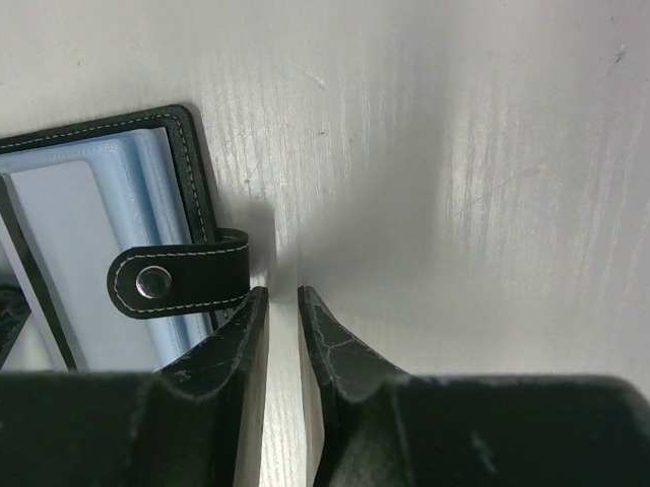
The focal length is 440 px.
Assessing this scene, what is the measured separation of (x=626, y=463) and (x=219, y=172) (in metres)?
0.127

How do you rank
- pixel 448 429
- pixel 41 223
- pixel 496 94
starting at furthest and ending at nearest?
1. pixel 41 223
2. pixel 496 94
3. pixel 448 429

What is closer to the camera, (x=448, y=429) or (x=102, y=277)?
(x=448, y=429)

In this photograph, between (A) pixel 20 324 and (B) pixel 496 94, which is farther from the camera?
(A) pixel 20 324

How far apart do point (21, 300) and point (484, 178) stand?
0.566ft

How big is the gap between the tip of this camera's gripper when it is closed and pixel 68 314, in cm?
8.3

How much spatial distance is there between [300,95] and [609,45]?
79 millimetres

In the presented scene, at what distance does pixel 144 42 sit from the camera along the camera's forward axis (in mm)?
128

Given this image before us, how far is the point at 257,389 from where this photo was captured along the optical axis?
0.100m

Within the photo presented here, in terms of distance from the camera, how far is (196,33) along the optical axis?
0.125 m

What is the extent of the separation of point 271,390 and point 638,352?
4.79 inches

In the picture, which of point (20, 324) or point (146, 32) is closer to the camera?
point (146, 32)

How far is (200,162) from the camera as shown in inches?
5.35

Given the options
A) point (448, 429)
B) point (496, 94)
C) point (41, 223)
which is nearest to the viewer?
point (448, 429)

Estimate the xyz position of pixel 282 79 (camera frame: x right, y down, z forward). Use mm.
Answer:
(-12, -48, 127)

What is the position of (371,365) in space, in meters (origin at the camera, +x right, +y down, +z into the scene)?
(0.008, 0.023, 0.082)

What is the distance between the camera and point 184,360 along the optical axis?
83 millimetres

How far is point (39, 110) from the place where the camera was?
0.462 ft

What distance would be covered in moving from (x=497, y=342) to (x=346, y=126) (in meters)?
0.085

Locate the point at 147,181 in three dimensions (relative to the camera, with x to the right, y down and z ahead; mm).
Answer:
(-56, -20, 135)

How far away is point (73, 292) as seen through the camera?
0.153 metres

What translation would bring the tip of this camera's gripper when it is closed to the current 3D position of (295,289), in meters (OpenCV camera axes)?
(0.004, -0.001, 0.002)

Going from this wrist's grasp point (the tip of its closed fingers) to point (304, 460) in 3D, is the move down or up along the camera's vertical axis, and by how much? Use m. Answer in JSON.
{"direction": "down", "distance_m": 0.072}

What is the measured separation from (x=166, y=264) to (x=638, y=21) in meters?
0.135

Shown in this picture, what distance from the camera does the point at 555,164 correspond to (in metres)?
0.126

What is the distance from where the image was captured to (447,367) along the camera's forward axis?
154 millimetres

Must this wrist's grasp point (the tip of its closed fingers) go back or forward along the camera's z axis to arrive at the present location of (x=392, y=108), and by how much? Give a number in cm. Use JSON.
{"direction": "back", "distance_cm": 2.3}
